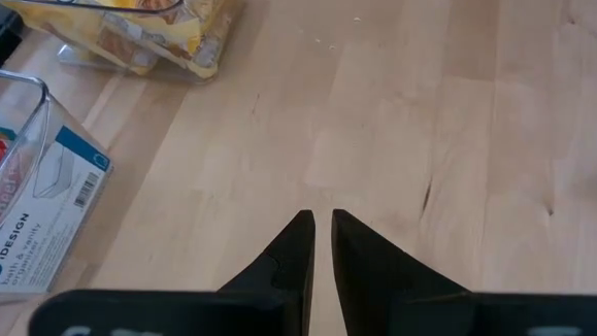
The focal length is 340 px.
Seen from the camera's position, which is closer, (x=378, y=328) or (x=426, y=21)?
(x=378, y=328)

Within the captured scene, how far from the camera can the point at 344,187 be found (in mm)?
276

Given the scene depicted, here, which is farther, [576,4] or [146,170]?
[576,4]

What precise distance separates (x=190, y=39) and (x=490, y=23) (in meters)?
0.291

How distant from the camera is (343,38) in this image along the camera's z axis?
341 millimetres

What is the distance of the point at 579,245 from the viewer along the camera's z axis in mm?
243

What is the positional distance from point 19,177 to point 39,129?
3.1cm

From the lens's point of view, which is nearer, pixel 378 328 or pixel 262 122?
pixel 378 328

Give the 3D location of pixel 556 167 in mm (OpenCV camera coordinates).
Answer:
(204, 0, 267)

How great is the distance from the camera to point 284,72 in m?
0.330

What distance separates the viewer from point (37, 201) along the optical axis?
0.209m

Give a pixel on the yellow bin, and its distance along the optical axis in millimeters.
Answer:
(142, 17), 259 millimeters

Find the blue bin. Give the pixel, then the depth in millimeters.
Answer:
[19,223], 199 millimeters

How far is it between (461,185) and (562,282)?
91mm

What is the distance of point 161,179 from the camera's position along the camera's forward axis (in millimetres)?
293

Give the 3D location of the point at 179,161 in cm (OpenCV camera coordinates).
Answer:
(-10.7, -0.6, 29.9)

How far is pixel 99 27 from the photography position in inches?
11.39

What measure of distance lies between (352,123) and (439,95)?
84 mm

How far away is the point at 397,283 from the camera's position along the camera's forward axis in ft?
0.201
